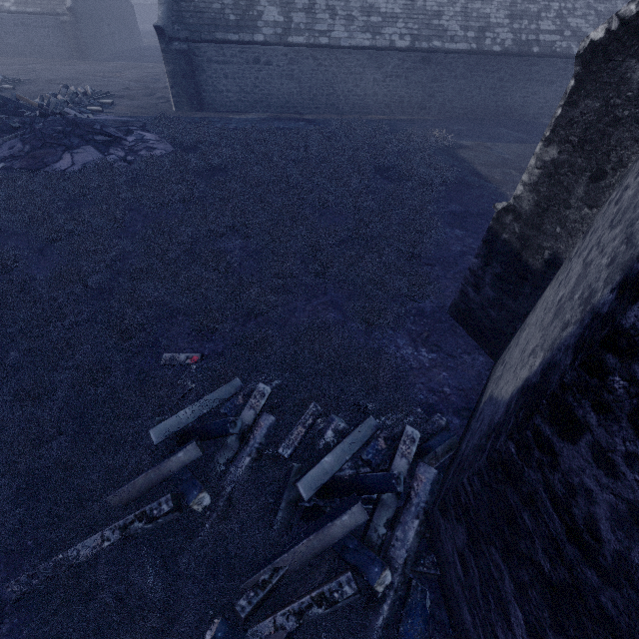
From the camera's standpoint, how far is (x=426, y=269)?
289 inches

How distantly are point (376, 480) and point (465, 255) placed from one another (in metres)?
6.24

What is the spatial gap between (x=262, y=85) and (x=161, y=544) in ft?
63.1

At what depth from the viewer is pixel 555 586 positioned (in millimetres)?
1780

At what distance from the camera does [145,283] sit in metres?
6.14

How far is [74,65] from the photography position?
25.1 meters

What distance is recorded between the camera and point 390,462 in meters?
3.79

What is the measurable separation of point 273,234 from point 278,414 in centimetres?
471

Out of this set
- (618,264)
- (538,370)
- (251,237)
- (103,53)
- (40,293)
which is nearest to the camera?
(618,264)

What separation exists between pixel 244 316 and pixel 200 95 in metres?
16.1

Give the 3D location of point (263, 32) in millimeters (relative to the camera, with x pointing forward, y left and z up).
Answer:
(14883, 2628, 13371)

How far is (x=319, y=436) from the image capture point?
4121 mm

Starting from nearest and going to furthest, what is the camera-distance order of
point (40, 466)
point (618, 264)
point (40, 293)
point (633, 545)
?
point (633, 545) → point (618, 264) → point (40, 466) → point (40, 293)

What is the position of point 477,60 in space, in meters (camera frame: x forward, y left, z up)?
(16.03, -7.94, 13.00)

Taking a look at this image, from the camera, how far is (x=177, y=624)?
279 cm

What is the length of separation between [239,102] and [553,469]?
19.9 meters

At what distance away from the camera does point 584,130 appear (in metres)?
3.49

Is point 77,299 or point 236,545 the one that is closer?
point 236,545

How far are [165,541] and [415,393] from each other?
3.43 m

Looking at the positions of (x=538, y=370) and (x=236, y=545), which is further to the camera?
(x=236, y=545)

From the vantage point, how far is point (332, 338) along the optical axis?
5172 millimetres

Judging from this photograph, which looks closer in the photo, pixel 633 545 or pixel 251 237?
pixel 633 545

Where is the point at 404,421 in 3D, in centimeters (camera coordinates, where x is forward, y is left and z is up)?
(442, -118, -142)
